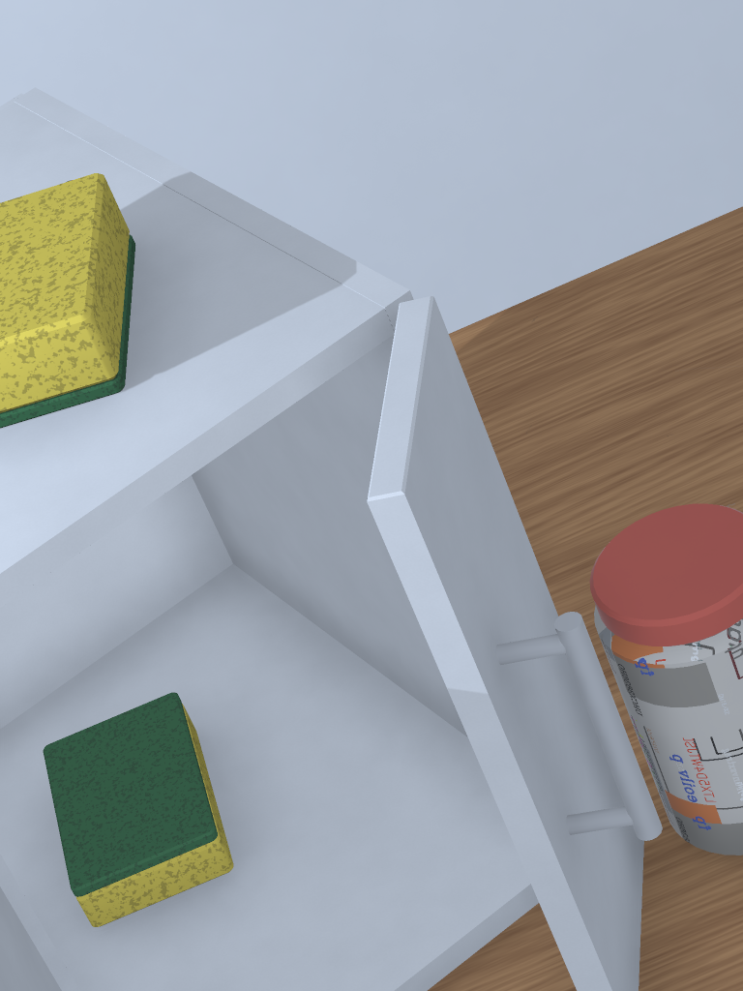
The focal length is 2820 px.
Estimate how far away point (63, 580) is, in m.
1.433
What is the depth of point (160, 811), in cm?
130.9
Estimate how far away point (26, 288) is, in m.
1.101
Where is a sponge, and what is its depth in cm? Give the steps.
Pixel: (135, 810)
Edge pixels: (61, 840), (209, 778)
Size in pixels = √((209 − 61)² + (840 − 778)²) = 160 px
Real size ≈ 7.6 cm
Depth = focal length × real size / size in pixels = 2820 × 7.6 / 160 = 133.9 cm
